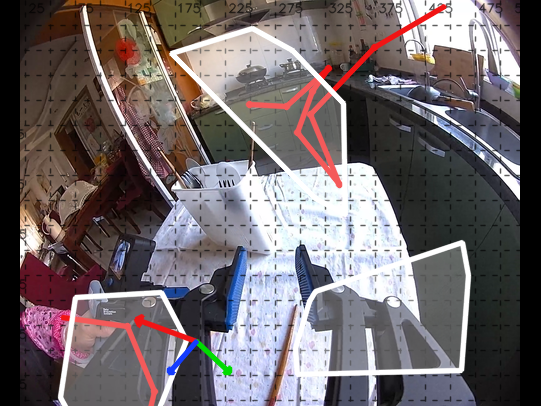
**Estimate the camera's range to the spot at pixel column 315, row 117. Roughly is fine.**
66 in

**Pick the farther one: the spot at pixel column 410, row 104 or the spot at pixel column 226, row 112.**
The spot at pixel column 226, row 112

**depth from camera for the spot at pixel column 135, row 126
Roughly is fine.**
37 in

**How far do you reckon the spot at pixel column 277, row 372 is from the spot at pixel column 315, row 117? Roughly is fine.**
74 in

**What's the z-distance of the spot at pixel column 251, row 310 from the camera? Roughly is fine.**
10 in

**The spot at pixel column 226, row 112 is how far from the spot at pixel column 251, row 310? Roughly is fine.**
69 in

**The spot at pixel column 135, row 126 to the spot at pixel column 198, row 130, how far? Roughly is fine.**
35 in

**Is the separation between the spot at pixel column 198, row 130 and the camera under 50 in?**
No

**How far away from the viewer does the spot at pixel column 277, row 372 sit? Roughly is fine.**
7 in

